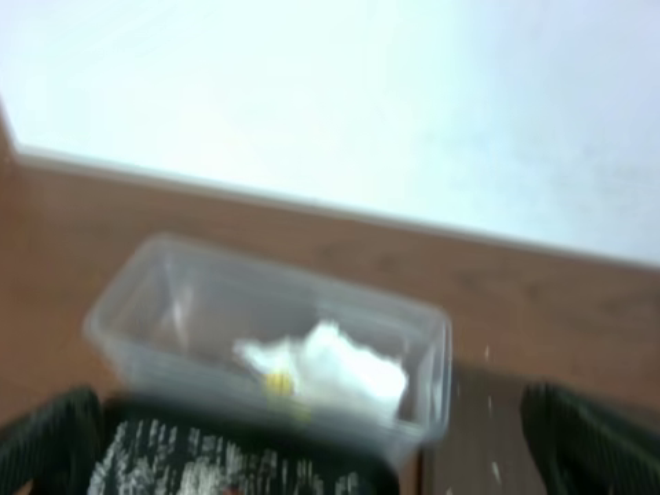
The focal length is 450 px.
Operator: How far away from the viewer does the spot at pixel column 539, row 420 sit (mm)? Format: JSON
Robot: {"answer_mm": 91}
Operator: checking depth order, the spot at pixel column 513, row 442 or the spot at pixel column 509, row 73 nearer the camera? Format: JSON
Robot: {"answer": "spot at pixel column 513, row 442"}
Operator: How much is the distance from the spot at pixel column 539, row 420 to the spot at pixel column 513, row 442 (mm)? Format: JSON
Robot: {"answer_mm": 419}
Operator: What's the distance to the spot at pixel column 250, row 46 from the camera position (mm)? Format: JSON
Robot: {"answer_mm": 545}
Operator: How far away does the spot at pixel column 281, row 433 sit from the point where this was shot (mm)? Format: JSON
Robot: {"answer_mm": 397}
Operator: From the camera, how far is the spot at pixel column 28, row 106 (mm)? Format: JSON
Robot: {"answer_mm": 639}
